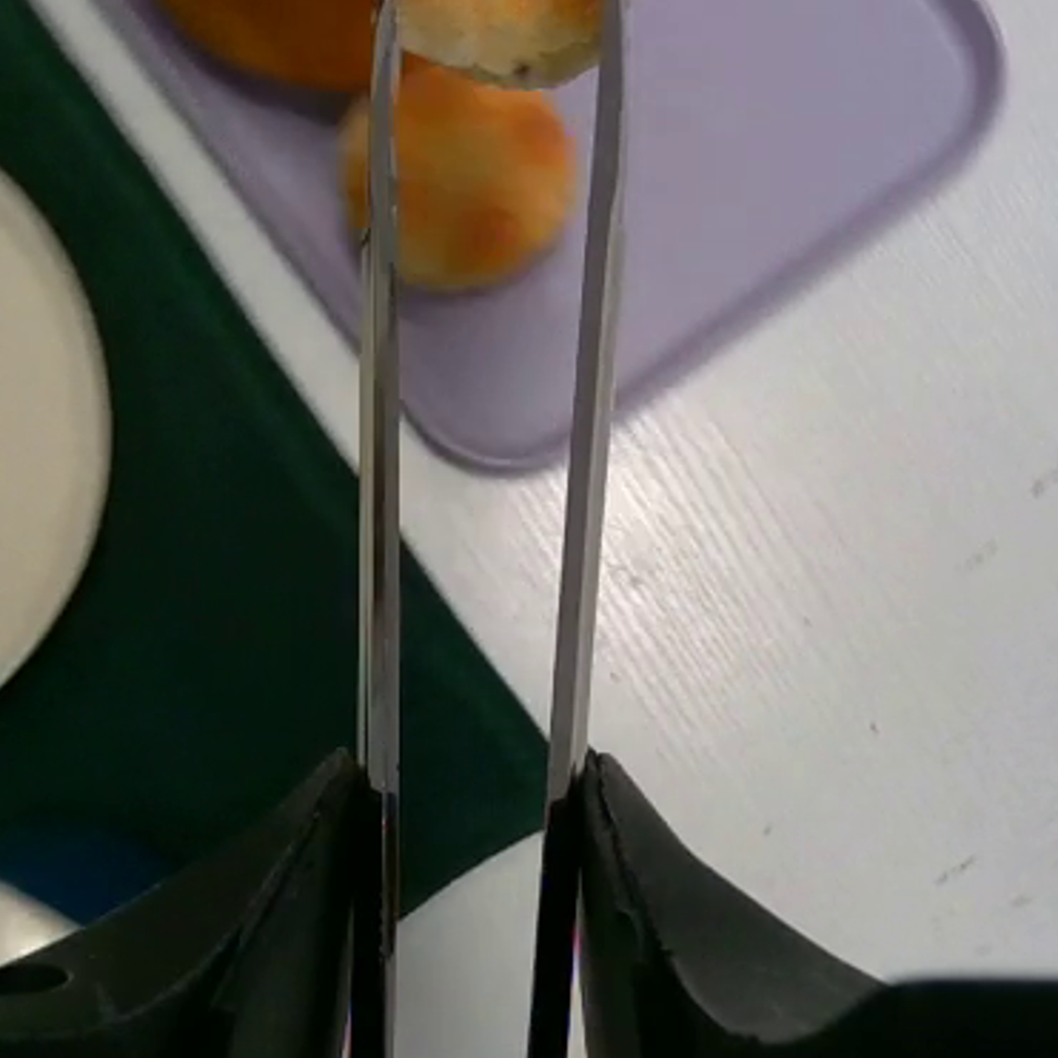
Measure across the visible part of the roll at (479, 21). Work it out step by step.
Physical span ~ 3.3 cm
Edges: (403, 21), (600, 21)
Apparent span = 600 - 403 = 197 px
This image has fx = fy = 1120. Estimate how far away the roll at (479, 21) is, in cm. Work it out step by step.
Depth = focal length * physical span / apparent span = 1120 * 3.3 / 197 = 18.8 cm
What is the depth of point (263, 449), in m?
0.333
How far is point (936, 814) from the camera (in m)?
0.368
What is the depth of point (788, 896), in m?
0.365
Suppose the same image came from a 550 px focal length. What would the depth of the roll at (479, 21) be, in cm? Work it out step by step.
Depth = focal length * physical span / apparent span = 550 * 3.3 / 197 = 9.2 cm
